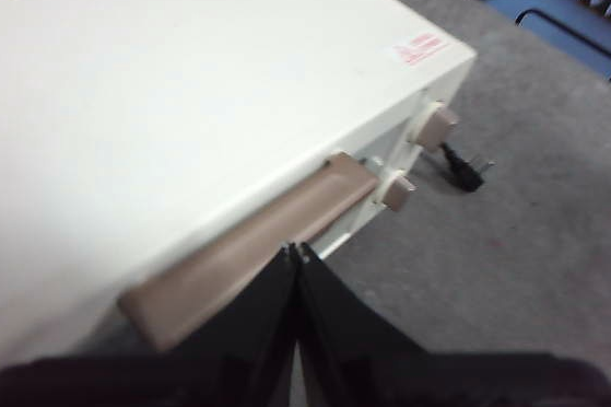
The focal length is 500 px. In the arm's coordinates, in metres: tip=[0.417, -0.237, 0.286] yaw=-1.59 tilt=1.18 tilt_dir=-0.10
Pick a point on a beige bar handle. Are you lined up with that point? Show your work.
Beige bar handle: pixel (169, 305)
Spot straight below the gripper: (263, 385)
Error right in the picture ≈ -0.037 m
Error up in the picture ≈ 0.032 m
Picture right, in the arm's axes = (cos(yaw), sin(yaw)) = (cos(-1.59), sin(-1.59)) = (-0.019, -1.000)
Picture up, in the arm's axes = (-sin(yaw), cos(yaw)) = (1.000, -0.019)
Move = error right · picture right + error up · picture up = -0.037 · (-0.019, -1.000) + 0.032 · (1.000, -0.019) = (0.033, 0.036) m
Target = tip + move = (0.417, -0.237) + (0.033, 0.036) = (0.450, -0.201) m
Length of the move = √(0.033² + 0.036²) = 0.049 m
Lined up (within 0.02 m)? 0.049 ≥ 0.02, so no
